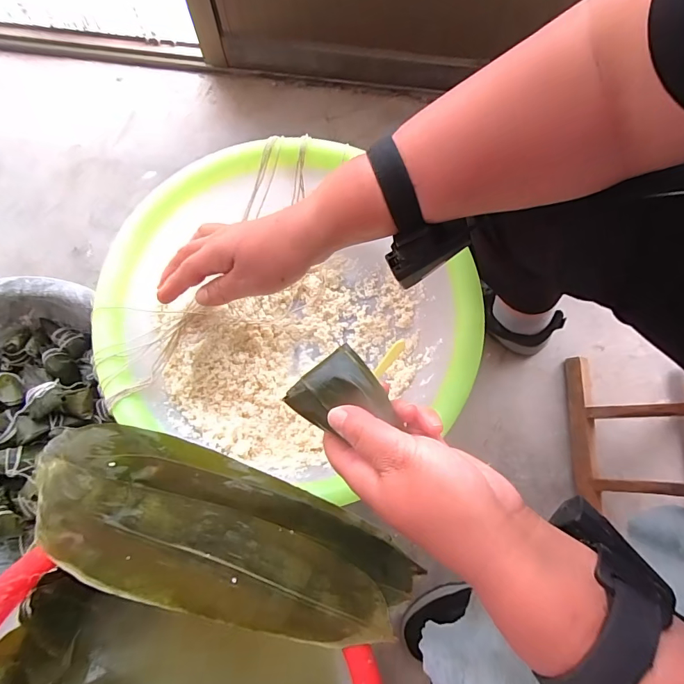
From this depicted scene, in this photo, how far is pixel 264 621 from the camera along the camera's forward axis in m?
0.324

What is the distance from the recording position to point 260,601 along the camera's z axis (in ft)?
1.073

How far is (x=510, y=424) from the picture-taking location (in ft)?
2.409

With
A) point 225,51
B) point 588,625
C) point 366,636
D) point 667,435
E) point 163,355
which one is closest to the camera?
point 588,625

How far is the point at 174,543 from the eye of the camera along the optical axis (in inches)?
13.20

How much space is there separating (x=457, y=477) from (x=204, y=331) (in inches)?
11.78

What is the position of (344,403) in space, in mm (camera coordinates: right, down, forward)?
(2, 40, 260)

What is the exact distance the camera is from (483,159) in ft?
0.887

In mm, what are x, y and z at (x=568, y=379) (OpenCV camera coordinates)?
(421, 69, 743)

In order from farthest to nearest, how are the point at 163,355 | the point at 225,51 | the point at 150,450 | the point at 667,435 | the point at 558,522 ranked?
the point at 225,51 > the point at 667,435 > the point at 163,355 > the point at 150,450 > the point at 558,522

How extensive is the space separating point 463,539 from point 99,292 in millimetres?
378

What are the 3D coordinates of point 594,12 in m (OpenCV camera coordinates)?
(0.146, -0.190, 0.231)

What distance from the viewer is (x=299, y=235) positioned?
0.304m

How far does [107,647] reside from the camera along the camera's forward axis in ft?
1.193

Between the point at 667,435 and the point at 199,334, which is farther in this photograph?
the point at 667,435

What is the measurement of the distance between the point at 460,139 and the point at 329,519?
1.014ft

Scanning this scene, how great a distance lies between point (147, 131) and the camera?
80.2 centimetres

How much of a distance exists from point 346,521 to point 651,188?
1.155 feet

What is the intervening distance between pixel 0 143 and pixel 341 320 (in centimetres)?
79.7

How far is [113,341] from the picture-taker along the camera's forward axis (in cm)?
36.8

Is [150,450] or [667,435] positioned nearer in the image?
[150,450]

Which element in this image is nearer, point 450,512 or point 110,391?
point 450,512

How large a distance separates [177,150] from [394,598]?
2.793 ft
